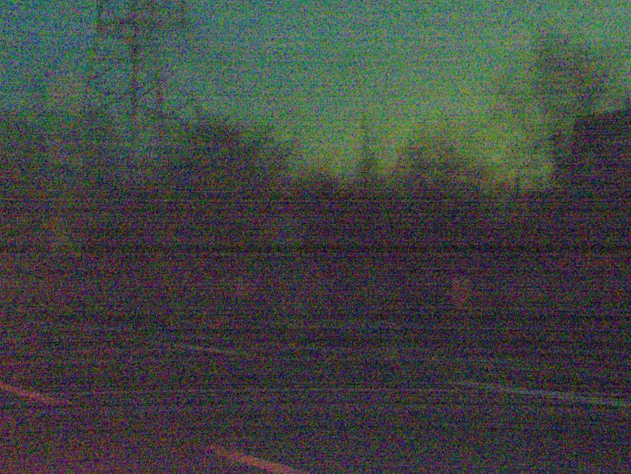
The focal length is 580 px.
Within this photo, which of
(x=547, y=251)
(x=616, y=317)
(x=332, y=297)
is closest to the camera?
(x=616, y=317)

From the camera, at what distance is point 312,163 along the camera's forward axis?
81.7ft

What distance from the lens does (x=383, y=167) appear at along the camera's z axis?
23.2 meters

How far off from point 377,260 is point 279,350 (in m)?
6.00

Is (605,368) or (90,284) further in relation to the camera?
(90,284)

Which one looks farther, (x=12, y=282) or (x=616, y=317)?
(x=12, y=282)

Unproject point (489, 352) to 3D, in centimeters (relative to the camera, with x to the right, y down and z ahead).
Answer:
(610, 391, 1983)

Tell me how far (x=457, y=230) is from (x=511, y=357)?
4746 mm

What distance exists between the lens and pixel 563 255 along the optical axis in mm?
18886

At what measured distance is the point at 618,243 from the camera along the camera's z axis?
18.2 meters

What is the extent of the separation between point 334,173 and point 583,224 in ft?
35.1

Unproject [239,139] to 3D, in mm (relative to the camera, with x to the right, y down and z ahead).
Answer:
(-4303, -5392, 33153)

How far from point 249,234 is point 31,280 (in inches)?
761

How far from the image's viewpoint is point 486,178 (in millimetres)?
21005

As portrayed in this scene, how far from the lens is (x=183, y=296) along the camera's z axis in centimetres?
2525

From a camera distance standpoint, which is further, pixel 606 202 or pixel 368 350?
pixel 368 350

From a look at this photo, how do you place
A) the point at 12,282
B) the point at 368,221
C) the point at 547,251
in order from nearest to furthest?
the point at 547,251, the point at 368,221, the point at 12,282

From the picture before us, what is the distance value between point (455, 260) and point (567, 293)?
392 cm

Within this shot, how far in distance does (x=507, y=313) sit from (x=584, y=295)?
395 cm

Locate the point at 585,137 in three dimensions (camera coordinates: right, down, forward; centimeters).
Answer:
(1065, -380, 2254)

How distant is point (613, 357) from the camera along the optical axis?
17.8m

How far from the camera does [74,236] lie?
40536mm

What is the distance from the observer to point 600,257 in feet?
59.2
